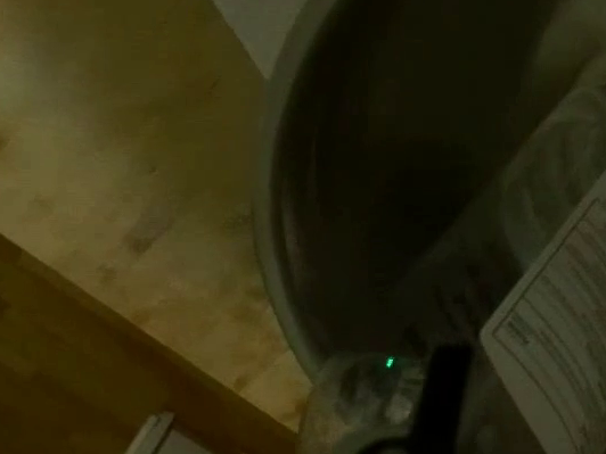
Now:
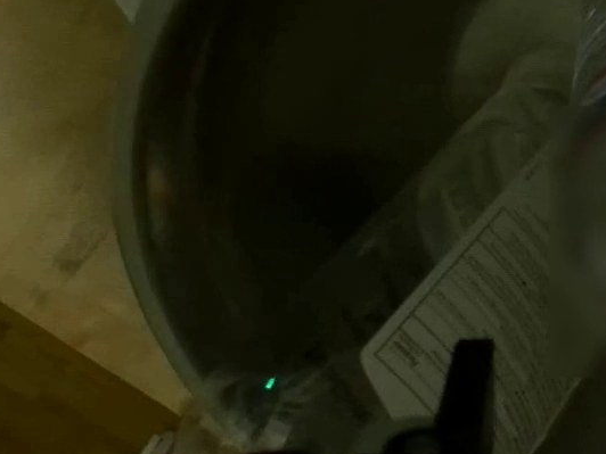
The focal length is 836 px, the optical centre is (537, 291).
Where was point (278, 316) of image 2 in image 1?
[379, 298]
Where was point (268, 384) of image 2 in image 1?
[388, 362]
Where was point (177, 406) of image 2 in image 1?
[234, 384]
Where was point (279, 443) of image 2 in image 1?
[400, 416]
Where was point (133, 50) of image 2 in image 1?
[288, 47]
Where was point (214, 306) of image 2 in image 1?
[326, 287]
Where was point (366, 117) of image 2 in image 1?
[454, 110]
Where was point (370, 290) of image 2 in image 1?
[460, 275]
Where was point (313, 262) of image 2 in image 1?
[408, 247]
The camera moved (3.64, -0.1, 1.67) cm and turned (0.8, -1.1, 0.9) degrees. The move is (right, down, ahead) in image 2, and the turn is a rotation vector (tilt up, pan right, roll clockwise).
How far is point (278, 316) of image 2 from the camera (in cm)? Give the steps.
In image 1: (379, 298)
Lens distortion: small
Corrected for the turn = (379, 298) rotated by (-0.8, 1.1, -0.9) degrees = (396, 312)
Shift in x = 396 - 278 = 118 px
Pixels from centre = 396 - 537 = -141 px
Depth = (focal length × move right - pixels from centre × move ahead) / shift = (836 × 3.64 - (-141) × 1.67) / 118 = (3043.04 - (-235.47)) / 118 = 3278.51 / 118 = 27.8 cm
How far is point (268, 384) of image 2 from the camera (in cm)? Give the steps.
In image 1: (388, 362)
Lens distortion: small
Corrected for the turn = (388, 362) rotated by (-0.8, 1.1, -0.9) degrees = (406, 376)
Shift in x = 406 - 268 = 138 px
Pixels from centre = 406 - 537 = -131 px
Depth = (focal length × move right - pixels from centre × move ahead) / shift = (836 × 3.64 - (-131) × 1.67) / 138 = (3043.04 - (-218.77)) / 138 = 3261.81 / 138 = 23.6 cm
